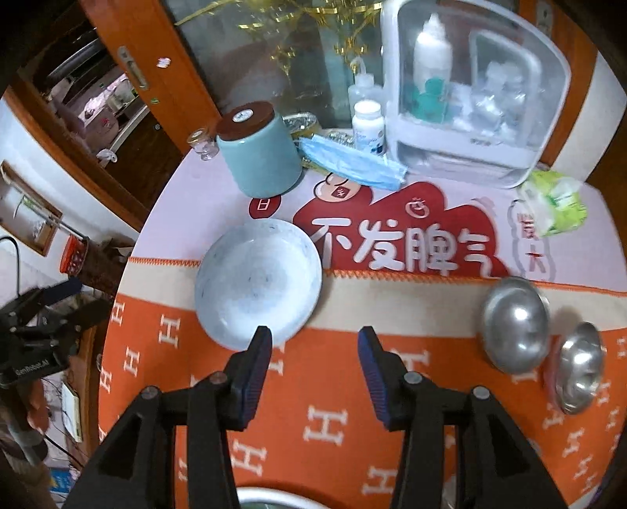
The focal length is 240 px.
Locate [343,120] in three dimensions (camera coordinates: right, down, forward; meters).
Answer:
(0.064, -0.329, 0.454)

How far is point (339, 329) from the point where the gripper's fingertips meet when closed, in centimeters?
15.5

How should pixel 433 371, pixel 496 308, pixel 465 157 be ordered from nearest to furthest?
pixel 496 308 < pixel 433 371 < pixel 465 157

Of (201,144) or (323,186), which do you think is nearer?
(323,186)

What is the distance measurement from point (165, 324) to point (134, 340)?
8.9 cm

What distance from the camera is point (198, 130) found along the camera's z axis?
42.3 cm

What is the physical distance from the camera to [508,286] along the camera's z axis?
201 millimetres

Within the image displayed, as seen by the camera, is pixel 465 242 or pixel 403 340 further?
pixel 465 242

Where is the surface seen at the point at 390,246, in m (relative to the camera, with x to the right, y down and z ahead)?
(0.101, -0.031, 0.307)

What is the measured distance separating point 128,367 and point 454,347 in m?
0.51

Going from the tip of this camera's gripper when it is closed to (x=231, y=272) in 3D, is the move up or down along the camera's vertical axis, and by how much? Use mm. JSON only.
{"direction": "up", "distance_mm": 32}

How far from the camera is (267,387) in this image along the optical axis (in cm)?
26.4

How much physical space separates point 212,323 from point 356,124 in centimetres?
35.2

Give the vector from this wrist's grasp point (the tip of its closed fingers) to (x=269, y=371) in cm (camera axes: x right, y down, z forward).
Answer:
(-5.7, 8.8, 14.3)

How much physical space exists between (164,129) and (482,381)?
86.4 centimetres

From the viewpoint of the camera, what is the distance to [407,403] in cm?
6.8

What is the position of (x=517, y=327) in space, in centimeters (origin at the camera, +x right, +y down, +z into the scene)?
(24.1, 6.9, 20.2)

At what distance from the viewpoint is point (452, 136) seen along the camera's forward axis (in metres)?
0.24

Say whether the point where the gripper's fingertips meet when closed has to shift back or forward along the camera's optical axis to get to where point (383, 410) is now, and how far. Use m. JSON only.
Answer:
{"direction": "back", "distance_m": 0.060}

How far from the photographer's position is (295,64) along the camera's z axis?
1.101 ft

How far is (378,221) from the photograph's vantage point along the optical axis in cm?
32.4

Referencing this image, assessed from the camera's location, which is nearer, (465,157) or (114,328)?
(465,157)

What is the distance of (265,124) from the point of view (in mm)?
270

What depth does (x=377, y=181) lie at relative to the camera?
1.089 ft

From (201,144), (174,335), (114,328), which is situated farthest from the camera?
(201,144)

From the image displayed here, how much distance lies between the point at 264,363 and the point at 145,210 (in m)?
1.29

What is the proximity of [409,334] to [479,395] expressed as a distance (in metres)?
0.21
